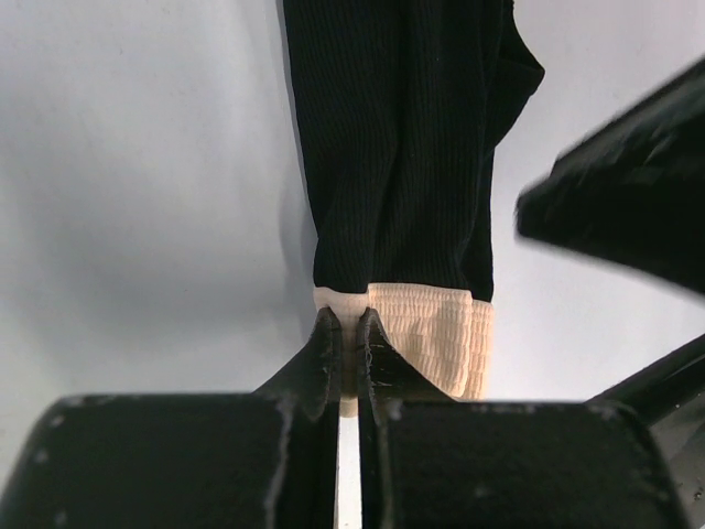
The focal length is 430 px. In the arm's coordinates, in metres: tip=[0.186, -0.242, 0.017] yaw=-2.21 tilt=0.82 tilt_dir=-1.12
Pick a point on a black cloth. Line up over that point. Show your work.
Black cloth: at (412, 87)
Where the gripper would land: (334, 305)
Offset right in the picture ≈ 0.023 m
Offset up in the picture ≈ 0.076 m
Picture right, in the arm's axes = (cos(yaw), sin(yaw)) = (cos(-2.21), sin(-2.21)) = (-0.597, -0.803)
Picture up, in the arm's axes = (-sin(yaw), cos(yaw)) = (0.803, -0.597)
Move = offset right * picture right + offset up * picture up = 0.023 * (-0.597, -0.803) + 0.076 * (0.803, -0.597) = (0.047, -0.064) m
Target = tip + move = (0.186, -0.242) + (0.047, -0.064) = (0.233, -0.306) m
Distance to move = sqrt(0.047^2 + (-0.064)^2) = 0.079 m
Lined up to begin with (within 0.02 m)? 0.079 >= 0.02, so no
